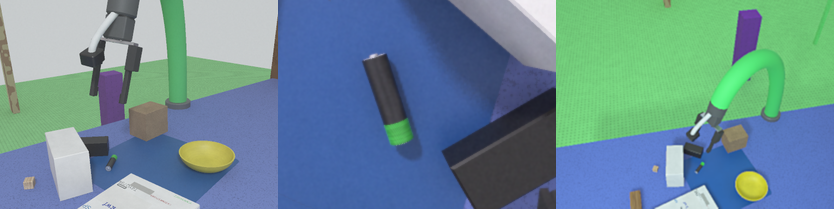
Report the depth value at the battery seen at [388, 98].
Answer:
22.5 cm
camera to pixel [474, 149] distance pls
Answer:
21.8 cm
So how far is the battery seen at [388, 98] from pixel [474, 149]?
Answer:
5.5 cm
Between pixel [284, 162] and pixel [425, 183], what's the distance?
Answer:
8.4 cm
